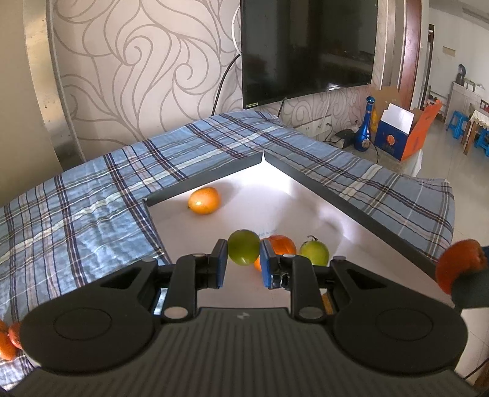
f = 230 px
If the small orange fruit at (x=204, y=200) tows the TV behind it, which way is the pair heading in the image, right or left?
left
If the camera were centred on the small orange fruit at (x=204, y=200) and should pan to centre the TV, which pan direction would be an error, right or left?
left
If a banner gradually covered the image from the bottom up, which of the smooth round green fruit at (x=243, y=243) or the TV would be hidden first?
the smooth round green fruit
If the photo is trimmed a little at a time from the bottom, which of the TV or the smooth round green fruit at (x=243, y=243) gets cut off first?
the smooth round green fruit
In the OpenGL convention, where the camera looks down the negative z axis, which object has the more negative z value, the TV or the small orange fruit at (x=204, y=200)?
the TV
